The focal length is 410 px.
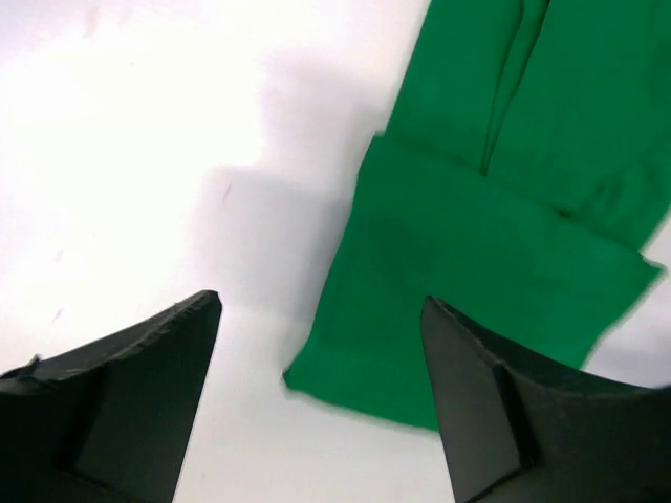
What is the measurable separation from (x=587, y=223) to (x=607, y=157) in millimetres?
48

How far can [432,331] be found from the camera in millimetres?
130

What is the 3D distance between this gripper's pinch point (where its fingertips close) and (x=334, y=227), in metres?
0.134

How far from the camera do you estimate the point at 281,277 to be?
0.282 metres

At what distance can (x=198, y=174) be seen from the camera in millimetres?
254

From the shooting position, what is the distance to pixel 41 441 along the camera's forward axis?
0.061 m

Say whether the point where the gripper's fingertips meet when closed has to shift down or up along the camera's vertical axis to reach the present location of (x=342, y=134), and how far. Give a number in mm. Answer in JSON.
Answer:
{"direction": "up", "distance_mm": 93}

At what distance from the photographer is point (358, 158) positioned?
0.268m

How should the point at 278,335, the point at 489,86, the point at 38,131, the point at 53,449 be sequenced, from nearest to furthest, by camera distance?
the point at 53,449 → the point at 38,131 → the point at 489,86 → the point at 278,335

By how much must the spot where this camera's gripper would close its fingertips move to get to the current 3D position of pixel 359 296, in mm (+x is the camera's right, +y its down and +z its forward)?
(22, 11, 128)

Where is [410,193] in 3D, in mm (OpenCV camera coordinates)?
(49, -41, 271)

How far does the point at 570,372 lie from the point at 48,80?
28.0cm

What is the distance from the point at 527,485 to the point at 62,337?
0.952 feet

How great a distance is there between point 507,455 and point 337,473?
0.302m

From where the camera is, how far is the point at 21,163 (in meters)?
0.236

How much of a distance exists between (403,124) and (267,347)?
0.584 ft

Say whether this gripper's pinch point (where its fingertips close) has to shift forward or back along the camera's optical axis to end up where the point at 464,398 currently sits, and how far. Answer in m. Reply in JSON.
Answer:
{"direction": "back", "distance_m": 0.051}

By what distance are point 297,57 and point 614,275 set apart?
28.4cm

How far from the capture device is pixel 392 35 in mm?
250

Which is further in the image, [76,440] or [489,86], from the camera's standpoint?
[489,86]

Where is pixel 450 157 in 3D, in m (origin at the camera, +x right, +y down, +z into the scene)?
(0.076, -0.064, 0.271)

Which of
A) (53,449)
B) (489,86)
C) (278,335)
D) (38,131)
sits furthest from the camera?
(278,335)

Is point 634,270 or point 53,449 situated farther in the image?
point 634,270

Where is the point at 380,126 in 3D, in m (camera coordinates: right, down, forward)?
(0.029, -0.083, 0.264)

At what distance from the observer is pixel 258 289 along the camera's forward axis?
282 mm

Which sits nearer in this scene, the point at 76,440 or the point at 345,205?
the point at 76,440

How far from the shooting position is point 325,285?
0.275 meters
